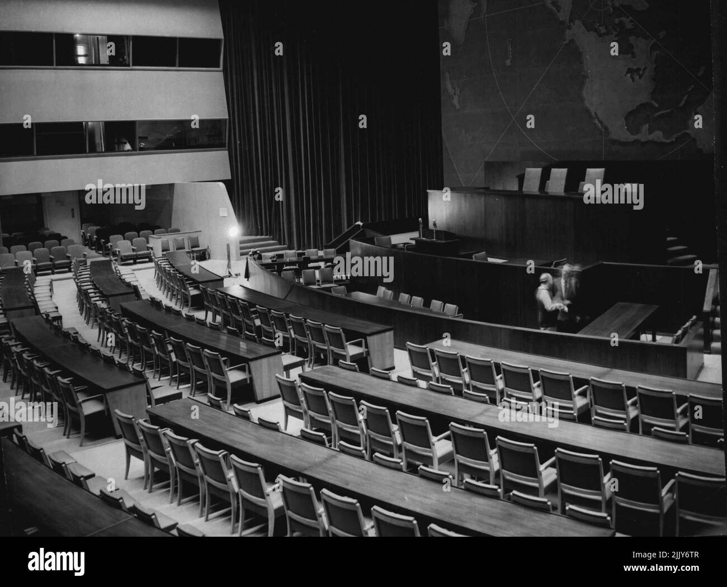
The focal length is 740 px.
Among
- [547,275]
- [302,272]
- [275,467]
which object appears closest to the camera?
[275,467]

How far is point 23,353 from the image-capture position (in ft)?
32.3

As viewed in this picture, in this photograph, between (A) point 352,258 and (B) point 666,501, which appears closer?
(B) point 666,501

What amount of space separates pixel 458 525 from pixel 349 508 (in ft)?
2.37

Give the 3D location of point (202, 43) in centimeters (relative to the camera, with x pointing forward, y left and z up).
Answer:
(2128, 464, 722)

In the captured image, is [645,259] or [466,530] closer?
[466,530]

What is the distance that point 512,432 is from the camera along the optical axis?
626cm

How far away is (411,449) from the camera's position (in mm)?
6566

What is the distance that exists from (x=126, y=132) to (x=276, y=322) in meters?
11.9

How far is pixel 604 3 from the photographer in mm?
14430

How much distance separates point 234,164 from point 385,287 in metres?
10.4

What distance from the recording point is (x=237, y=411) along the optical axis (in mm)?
7031

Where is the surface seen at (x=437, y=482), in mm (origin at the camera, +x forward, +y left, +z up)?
(5324, -535, -1367)

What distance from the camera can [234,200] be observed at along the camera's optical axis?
22516 mm

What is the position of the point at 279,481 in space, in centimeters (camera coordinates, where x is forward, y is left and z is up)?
(540, 61, -138)

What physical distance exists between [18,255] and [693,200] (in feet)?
47.9

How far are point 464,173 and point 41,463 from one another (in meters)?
14.4

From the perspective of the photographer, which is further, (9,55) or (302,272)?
(9,55)

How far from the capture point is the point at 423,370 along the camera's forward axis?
880 cm

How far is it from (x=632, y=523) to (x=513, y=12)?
13.6 m

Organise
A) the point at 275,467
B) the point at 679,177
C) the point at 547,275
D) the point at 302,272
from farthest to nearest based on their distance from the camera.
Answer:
the point at 302,272 → the point at 679,177 → the point at 547,275 → the point at 275,467

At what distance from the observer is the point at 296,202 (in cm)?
2067

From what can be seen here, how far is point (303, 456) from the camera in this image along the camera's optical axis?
595cm
